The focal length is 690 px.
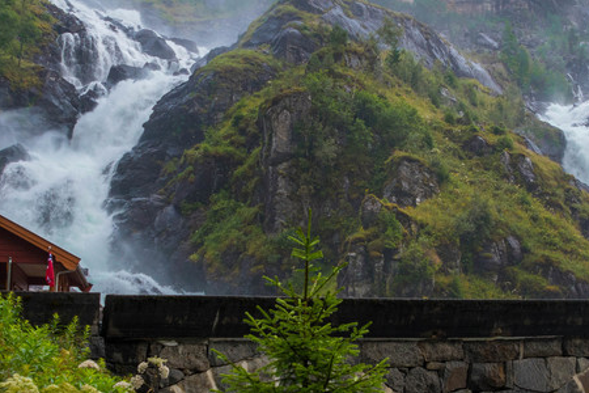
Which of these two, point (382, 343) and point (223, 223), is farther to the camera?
point (223, 223)

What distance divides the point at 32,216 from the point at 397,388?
102ft

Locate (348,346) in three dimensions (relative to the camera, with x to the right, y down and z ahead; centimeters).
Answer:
(29, 80, 364)

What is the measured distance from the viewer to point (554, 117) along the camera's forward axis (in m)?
58.0

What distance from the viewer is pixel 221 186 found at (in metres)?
38.2

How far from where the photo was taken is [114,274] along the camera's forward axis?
106ft

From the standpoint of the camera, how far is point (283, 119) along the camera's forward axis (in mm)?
35377

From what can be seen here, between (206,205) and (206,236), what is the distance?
2433 millimetres

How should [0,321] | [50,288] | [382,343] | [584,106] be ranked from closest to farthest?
[0,321], [382,343], [50,288], [584,106]

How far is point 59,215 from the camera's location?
1430 inches

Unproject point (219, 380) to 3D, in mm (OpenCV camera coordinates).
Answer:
(-795, 1984, 7479)

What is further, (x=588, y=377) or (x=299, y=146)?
(x=299, y=146)

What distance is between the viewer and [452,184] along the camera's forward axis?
33156 mm

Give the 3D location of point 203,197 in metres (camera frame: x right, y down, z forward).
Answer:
(-4.86, 0.06, 38.38)

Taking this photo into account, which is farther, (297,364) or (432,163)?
(432,163)

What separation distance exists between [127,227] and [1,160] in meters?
8.14

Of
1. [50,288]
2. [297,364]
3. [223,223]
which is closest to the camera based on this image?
[297,364]

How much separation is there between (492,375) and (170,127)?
3543 cm

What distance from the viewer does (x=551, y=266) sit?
98.5ft

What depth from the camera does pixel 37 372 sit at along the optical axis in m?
5.11

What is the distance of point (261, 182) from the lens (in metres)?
35.8

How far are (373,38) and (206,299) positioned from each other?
1590 inches

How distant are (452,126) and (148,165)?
17.6 meters
